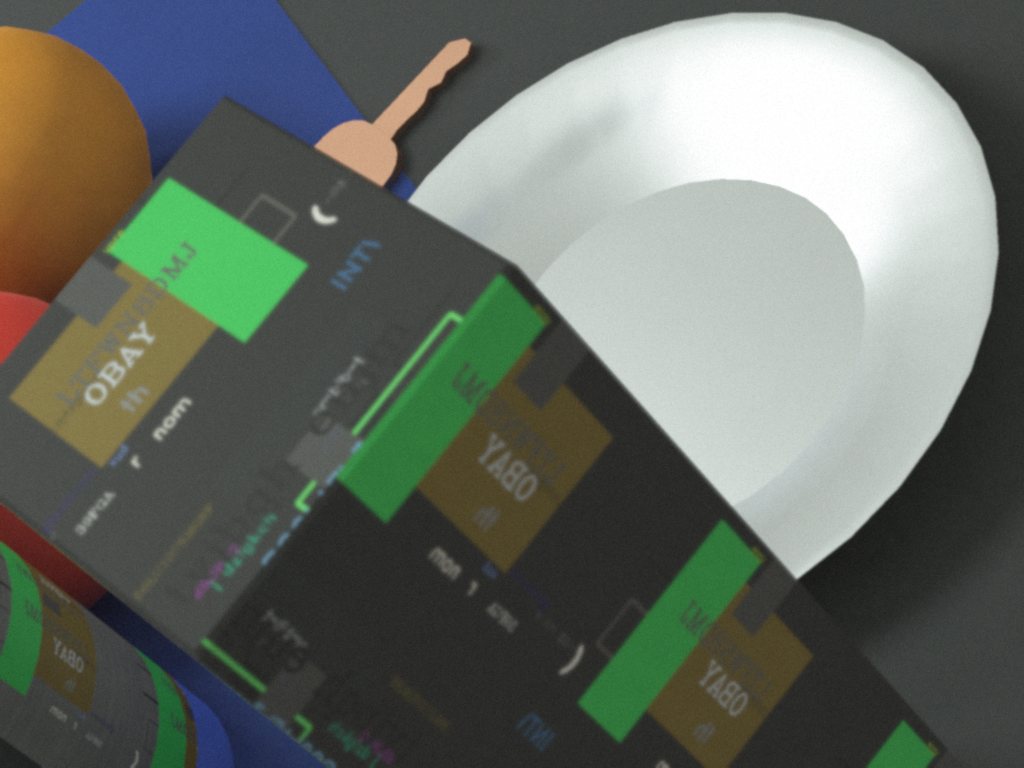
Operator: Say the depth of the surface at <155, 52>. Report lengths in cm.
Robot: ~84.4 centimeters.
Operator: Let me know the depth of the surface at <745, 538>. Report lengths in cm.
Robot: ~47.9 centimeters.
Operator: From the camera's point of view, is the surface at <821, 88> or the surface at <489, 567> farther away?
Robot: The surface at <821, 88>.
Operator: I'm wondering how far the surface at <821, 88> is from the surface at <453, 219>. Report lengths in cm.
Robot: ~9.2 centimeters.
Operator: How far is the surface at <769, 390> from me, looking through this camera, in cm?
Robot: ~68.2 centimeters.
